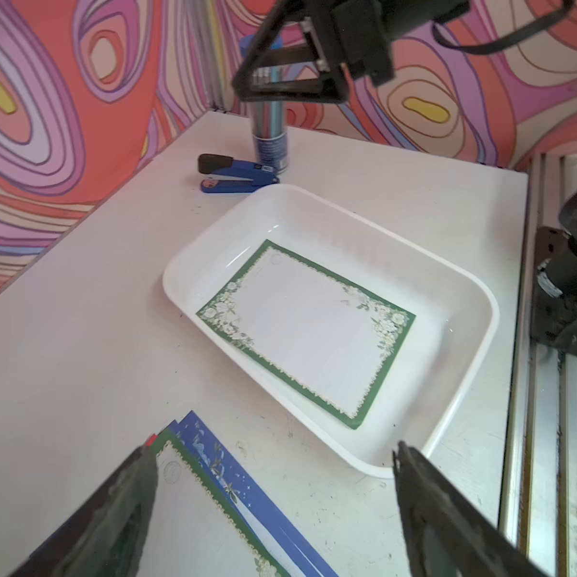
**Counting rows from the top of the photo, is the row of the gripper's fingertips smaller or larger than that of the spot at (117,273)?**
Larger.

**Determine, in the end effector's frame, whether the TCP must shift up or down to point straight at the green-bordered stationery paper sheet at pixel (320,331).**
Down.

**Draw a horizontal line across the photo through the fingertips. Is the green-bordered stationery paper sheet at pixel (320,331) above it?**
Yes.

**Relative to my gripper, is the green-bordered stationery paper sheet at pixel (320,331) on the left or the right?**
Right.

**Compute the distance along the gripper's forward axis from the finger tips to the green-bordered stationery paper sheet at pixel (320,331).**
Approximately 28.6 cm.

